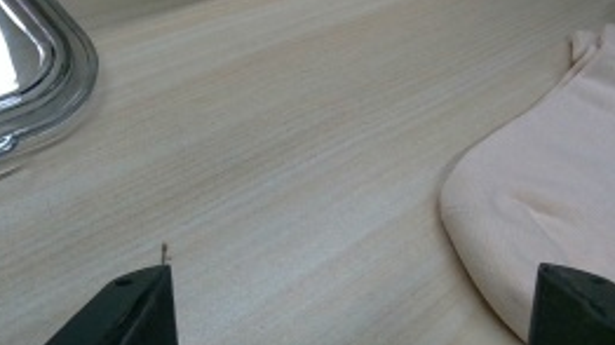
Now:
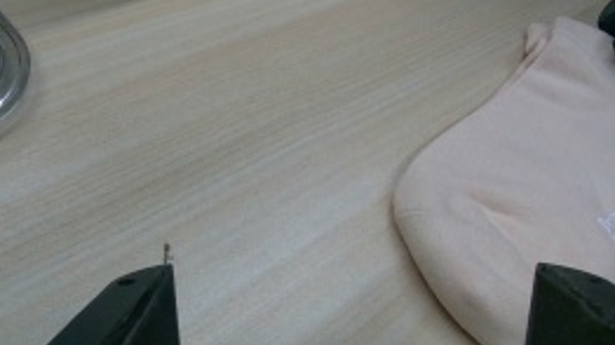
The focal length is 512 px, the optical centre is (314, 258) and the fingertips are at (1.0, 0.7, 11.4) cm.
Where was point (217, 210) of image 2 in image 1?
[274, 204]
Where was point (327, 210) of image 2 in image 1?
[378, 205]
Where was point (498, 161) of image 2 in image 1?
[545, 164]
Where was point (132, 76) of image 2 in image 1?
[192, 75]
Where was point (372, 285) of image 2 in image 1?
[423, 279]
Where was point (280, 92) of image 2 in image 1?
[331, 92]
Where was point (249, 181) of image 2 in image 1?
[305, 177]
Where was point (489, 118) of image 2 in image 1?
[536, 121]
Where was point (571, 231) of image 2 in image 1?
out of view
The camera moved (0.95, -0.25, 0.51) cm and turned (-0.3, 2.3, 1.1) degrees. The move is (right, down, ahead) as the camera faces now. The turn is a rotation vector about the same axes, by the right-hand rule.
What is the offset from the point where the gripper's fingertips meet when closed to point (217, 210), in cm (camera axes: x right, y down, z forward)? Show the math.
In image 1: (274, 204)
Lens distortion: small
Corrected for the turn = (274, 204) rotated by (0.3, -2.3, -1.1) degrees = (252, 202)
Shift in x = 252 − 217 = 35 px
Pixels from centre = 252 − 314 = -62 px
Depth = (focal length × move right − pixels from centre × move ahead) ÷ shift = (512 × 0.95 − (-62) × 0.51) ÷ 35 = (486.4 − (-31.62)) ÷ 35 = 518.02 ÷ 35 = 14.8 cm
Right of the camera = (x − centre x) × depth ÷ focal length = (217 − 314) × 14.8 ÷ 512 = -2.8 cm
Down from the camera = (y − centre y) × depth ÷ focal length = (210 − 258) × 14.8 ÷ 512 = -1.4 cm
From the fingertips = (right, down, depth) − fingertips = (-2.8, -1.4, 14.8) − (1.0, 0.7, 11.4) = (-3.8, -2.1, 3.4) cm
If I closed now, would that point be between the fingertips? no
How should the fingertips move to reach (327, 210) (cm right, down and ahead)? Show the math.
In image 1: (378, 205)
Lens distortion: small
Corrected for the turn = (378, 205) rotated by (0.3, -2.3, -1.1) degrees = (356, 201)
Shift in x = 356 − 327 = 29 px
Pixels from centre = 356 − 314 = 42 px
Depth = (focal length × move right − pixels from centre × move ahead) ÷ shift = (512 × 0.95 − 42 × 0.51) ÷ 29 = (486.4 − 21.42) ÷ 29 = 464.98 ÷ 29 = 16.0 cm
Right of the camera = (x − centre x) × depth ÷ focal length = (327 − 314) × 16.0 ÷ 512 = 0.4 cm
Down from the camera = (y − centre y) × depth ÷ focal length = (210 − 258) × 16.0 ÷ 512 = -1.5 cm
From the fingertips = (right, down, depth) − fingertips = (0.4, -1.5, 16.0) − (1.0, 0.7, 11.4) = (-0.6, -2.2, 4.6) cm
If I closed now, would that point be between the fingertips? no
